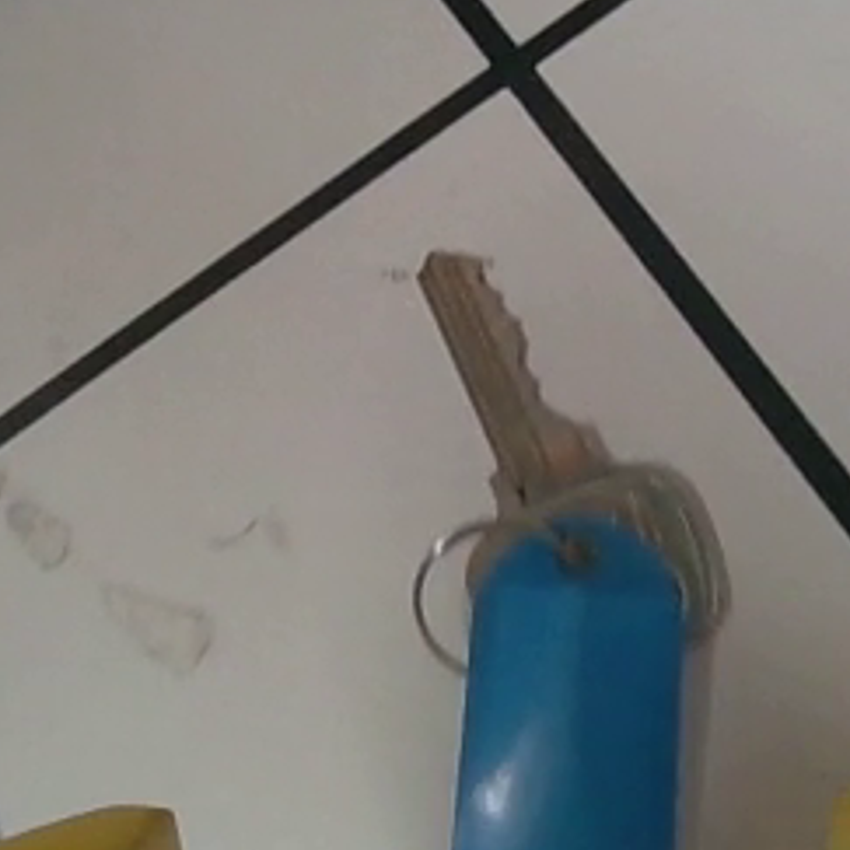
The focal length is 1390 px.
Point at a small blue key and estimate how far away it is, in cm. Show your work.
Location: (564, 795)
Edge pixels: (458, 764), (678, 780)
Span in pixels = √((678 − 458)² + (780 − 764)²) = 221 px
True span ≈ 2.1 cm
Distance = focal length × true span ÷ span in pixels = 1390 × 2.1 ÷ 221 = 13.2 cm
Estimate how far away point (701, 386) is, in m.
0.149
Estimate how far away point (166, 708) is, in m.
0.155
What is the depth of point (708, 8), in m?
0.164
